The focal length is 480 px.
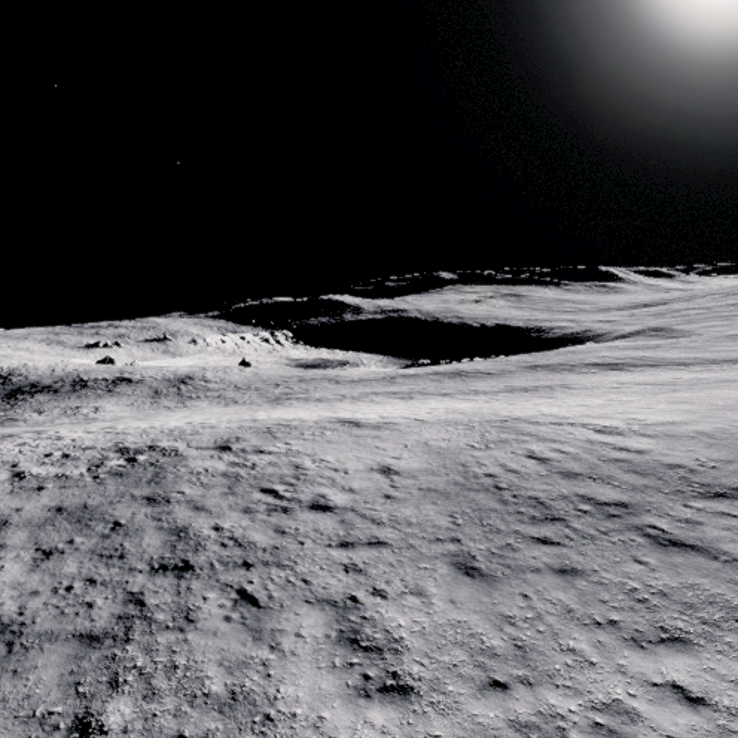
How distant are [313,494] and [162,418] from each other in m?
27.4

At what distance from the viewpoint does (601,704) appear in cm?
558

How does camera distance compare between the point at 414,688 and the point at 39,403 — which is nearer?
the point at 414,688

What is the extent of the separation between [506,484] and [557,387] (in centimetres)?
2888

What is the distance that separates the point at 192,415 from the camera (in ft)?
127

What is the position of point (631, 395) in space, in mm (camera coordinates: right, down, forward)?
(16925, 1772, 29151)

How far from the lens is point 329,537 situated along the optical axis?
1091cm

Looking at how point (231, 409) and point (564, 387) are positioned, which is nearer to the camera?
point (564, 387)

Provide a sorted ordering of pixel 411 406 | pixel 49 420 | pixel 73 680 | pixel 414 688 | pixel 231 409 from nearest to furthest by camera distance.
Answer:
pixel 414 688 < pixel 73 680 < pixel 411 406 < pixel 231 409 < pixel 49 420

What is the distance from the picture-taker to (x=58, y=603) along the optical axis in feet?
31.2

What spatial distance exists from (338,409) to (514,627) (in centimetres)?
2663

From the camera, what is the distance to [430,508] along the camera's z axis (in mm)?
11898

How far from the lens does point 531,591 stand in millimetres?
8032

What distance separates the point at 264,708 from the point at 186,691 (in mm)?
1290

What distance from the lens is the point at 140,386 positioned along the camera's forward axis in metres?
66.3

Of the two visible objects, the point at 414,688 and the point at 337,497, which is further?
the point at 337,497

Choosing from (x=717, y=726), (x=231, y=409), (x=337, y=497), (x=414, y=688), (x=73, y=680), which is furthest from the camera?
(x=231, y=409)

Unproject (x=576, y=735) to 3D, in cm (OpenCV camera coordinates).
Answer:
(244, 432, 522)

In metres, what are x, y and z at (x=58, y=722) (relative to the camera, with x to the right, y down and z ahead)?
(-4.14, 4.79, 6.60)

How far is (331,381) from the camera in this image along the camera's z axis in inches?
2349

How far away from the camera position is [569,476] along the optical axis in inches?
511

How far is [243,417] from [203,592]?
2318 centimetres

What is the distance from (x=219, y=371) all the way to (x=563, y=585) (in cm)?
7351
